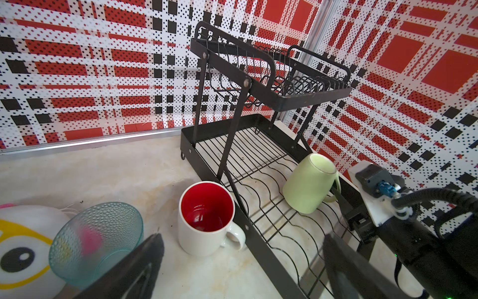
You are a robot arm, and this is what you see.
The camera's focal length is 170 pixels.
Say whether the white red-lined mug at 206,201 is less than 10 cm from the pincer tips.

no

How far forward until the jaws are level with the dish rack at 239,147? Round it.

~39 cm

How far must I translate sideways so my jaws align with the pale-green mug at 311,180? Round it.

right 14 cm

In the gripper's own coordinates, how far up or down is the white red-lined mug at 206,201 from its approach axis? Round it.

down 13 cm

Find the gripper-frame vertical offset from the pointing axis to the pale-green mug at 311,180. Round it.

down 11 cm

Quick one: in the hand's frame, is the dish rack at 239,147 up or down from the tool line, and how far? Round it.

down 14 cm

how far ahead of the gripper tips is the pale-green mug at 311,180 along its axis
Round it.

~20 cm

